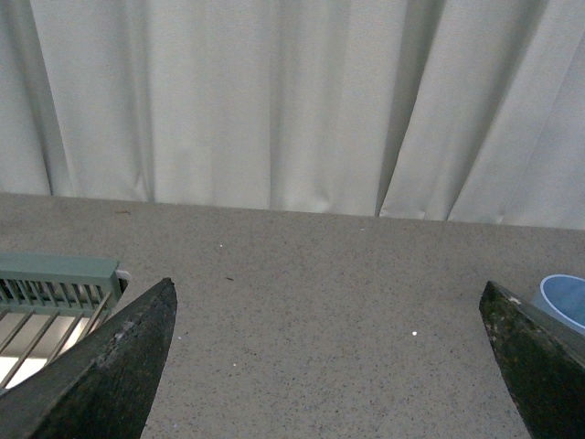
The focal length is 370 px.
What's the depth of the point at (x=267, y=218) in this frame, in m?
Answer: Maybe 0.634 meters.
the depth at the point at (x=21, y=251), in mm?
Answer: Depth: 534 millimeters.
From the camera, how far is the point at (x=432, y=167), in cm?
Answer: About 60.6 centimeters.
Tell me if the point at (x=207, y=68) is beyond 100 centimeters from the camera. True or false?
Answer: False
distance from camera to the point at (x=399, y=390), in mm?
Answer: The point at (x=399, y=390) sits about 380 millimeters away.
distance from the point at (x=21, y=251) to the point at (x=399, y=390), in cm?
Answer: Close to 55.2 centimeters.
